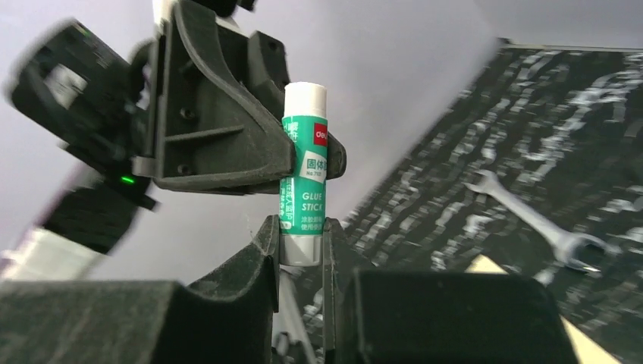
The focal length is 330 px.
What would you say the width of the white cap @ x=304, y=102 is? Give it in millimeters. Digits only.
17
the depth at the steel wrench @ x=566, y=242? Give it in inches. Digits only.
16
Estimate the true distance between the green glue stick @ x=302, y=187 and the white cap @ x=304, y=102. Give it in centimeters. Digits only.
3
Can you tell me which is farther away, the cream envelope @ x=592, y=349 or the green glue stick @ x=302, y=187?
cream envelope
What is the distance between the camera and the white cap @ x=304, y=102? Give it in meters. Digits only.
0.13
